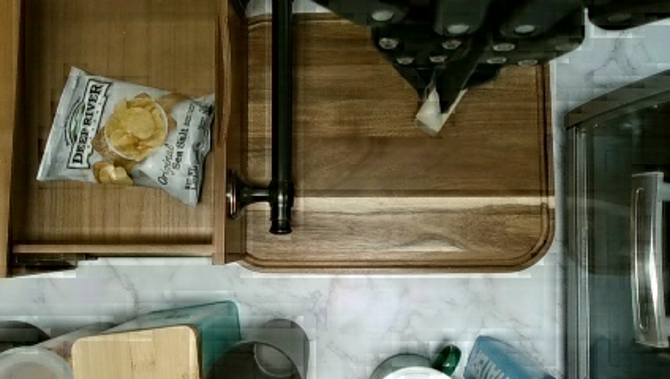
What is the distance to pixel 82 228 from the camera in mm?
565

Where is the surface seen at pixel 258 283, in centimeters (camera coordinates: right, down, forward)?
(-10.1, 11.9, 58.6)

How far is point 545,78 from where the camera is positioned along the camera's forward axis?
577 mm

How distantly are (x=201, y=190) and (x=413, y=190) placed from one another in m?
0.246

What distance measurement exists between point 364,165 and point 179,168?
8.28 inches

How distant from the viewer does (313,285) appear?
0.585m

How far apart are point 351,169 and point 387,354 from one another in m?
0.223

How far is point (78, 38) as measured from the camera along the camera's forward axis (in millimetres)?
581

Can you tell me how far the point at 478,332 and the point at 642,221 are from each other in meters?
0.269

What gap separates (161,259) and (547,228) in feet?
1.509

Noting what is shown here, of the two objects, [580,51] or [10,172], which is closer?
[10,172]

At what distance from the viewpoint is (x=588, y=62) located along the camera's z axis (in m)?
0.590

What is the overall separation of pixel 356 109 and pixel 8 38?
374 mm

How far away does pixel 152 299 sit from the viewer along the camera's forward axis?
0.587 meters

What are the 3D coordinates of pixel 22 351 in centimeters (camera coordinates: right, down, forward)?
(-29.2, 15.3, 44.5)

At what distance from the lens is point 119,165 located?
529 mm

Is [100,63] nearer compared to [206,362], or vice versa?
[206,362]

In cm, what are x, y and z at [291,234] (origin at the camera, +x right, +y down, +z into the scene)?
(-6.1, 6.0, 57.9)

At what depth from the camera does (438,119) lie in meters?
0.551

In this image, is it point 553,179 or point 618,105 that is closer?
point 618,105

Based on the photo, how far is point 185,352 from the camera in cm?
43.5
